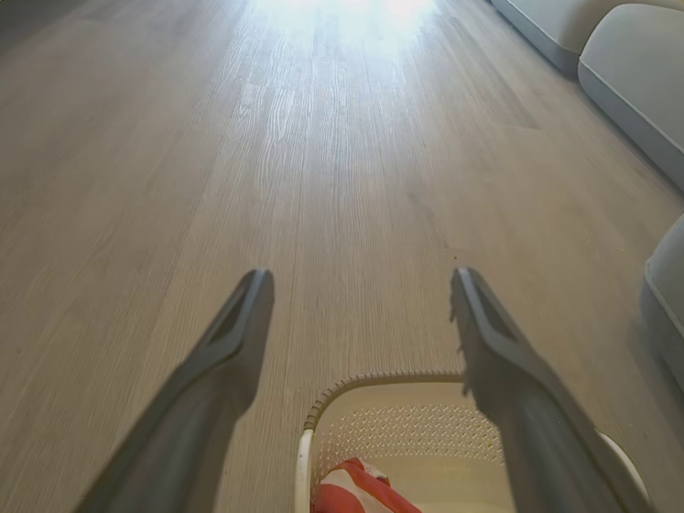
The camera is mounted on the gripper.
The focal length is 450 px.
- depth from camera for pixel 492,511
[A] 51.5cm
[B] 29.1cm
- A
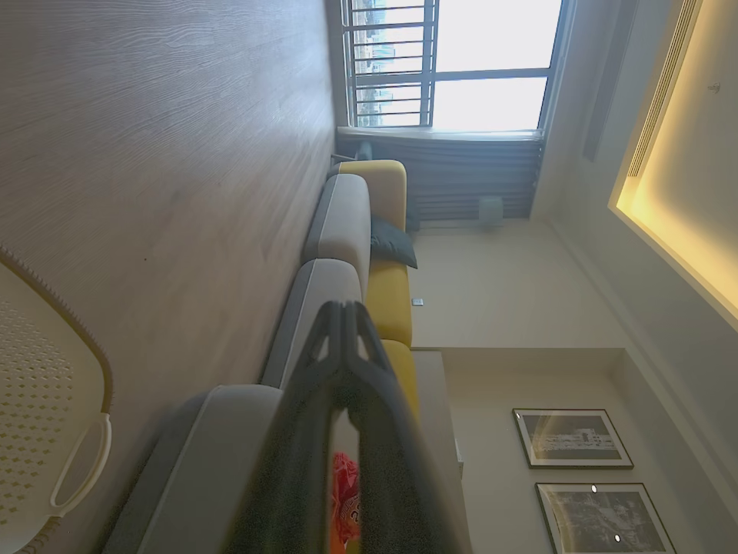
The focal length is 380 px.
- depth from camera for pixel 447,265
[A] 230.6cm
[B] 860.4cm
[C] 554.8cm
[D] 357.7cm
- D
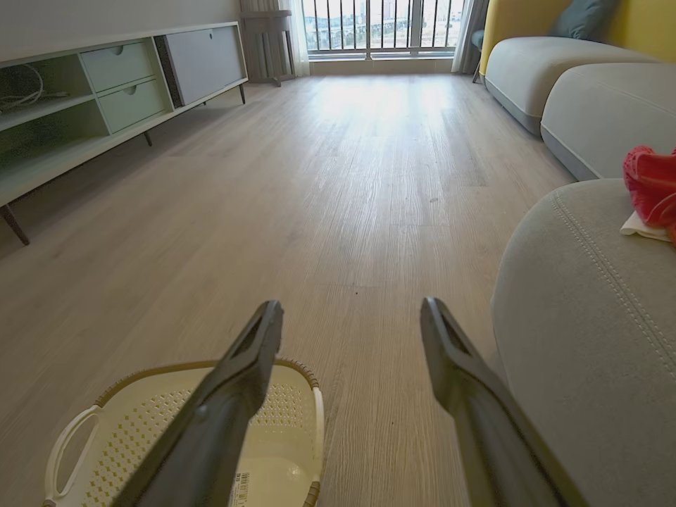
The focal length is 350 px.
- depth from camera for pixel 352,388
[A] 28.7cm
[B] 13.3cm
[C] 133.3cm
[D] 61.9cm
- D
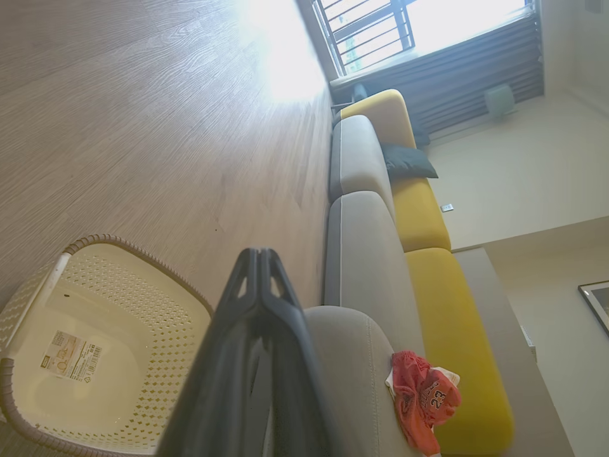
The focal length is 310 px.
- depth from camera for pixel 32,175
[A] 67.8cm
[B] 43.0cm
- B
